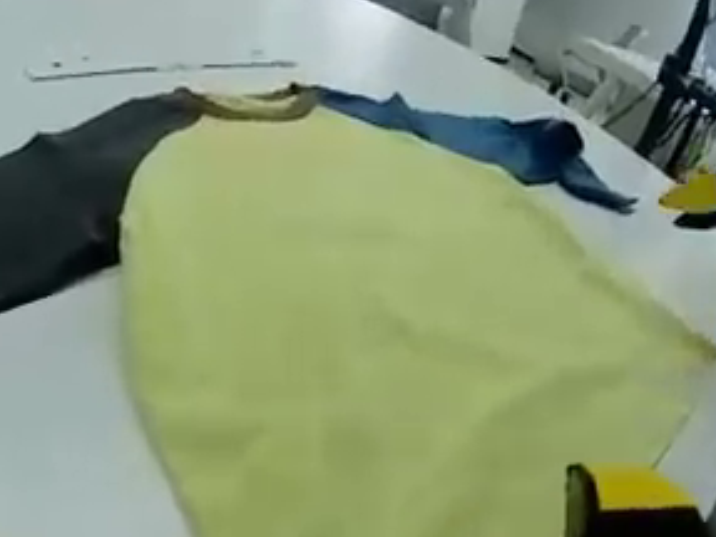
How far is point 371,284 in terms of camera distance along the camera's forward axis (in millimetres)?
289

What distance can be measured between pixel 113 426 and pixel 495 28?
4710 millimetres

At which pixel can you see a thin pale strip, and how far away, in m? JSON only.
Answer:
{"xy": [155, 65], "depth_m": 0.468}

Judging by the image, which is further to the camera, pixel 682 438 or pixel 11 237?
pixel 682 438

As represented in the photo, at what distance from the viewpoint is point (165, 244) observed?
26.4 centimetres

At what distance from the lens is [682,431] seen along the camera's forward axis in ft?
0.885

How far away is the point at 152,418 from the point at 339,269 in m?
0.135

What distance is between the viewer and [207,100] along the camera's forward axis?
0.408m

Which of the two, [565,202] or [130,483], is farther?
[565,202]

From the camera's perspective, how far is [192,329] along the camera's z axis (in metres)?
0.230

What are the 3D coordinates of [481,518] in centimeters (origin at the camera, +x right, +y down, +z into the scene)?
(5.5, 10.2, 19.7)

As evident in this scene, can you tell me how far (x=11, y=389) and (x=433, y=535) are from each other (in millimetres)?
180

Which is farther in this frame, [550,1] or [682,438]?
[550,1]

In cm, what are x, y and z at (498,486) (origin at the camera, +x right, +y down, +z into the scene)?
(6.5, 9.4, 21.1)

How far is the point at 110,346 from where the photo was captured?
0.210 metres

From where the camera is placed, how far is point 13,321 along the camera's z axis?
0.201 m

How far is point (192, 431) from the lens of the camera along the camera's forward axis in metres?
0.192

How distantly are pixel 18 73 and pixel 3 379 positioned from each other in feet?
1.194
